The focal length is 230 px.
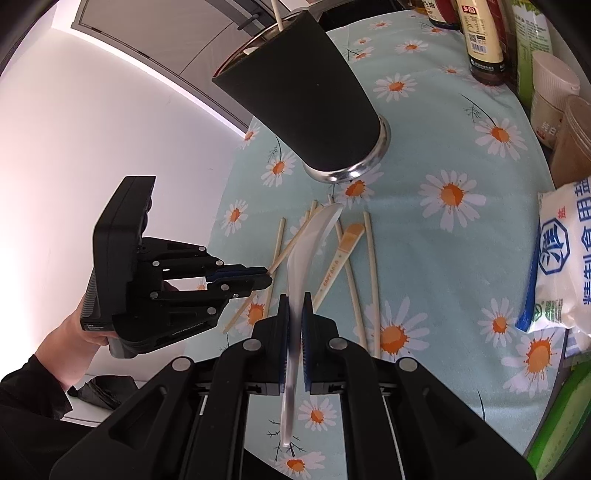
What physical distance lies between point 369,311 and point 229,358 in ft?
0.46

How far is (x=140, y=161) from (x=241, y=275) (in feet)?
4.44

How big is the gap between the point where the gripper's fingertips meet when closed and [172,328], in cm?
9.0

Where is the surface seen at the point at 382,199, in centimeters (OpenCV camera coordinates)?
(8.5, -4.4, 20.1)

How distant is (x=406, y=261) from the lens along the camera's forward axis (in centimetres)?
17.1

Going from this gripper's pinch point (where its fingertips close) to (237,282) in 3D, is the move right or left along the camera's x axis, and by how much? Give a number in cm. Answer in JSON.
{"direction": "left", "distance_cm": 5.1}

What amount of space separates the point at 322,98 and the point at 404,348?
0.683 feet

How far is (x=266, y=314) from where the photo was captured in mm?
243

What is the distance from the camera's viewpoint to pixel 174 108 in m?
1.18

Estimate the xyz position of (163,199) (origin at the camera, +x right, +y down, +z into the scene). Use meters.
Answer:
(-0.813, -0.288, 1.233)

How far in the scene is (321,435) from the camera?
15.7 cm

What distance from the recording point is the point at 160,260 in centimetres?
18.4

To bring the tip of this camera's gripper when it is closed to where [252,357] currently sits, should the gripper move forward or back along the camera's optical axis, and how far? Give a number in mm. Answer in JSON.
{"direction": "back", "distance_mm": 57}

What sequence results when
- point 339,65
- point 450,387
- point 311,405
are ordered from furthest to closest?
point 311,405 → point 339,65 → point 450,387

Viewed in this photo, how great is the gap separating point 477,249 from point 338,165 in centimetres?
15.9

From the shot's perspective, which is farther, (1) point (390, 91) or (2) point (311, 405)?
(1) point (390, 91)

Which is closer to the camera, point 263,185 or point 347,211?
point 347,211

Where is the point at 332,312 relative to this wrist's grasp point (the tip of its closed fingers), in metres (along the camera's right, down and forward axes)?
(0.035, 0.025, 0.069)

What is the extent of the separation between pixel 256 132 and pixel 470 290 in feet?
1.36

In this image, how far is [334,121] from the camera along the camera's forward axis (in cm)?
17.4

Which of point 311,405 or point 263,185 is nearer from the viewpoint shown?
point 311,405

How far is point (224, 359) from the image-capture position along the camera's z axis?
0.07 m

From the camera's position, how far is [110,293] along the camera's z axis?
0.352 ft

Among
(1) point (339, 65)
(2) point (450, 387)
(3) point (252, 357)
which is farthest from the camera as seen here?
(1) point (339, 65)

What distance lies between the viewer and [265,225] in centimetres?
29.1

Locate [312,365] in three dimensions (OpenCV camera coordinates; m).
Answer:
(0.007, 0.041, 0.070)

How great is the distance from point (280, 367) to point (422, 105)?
287 mm
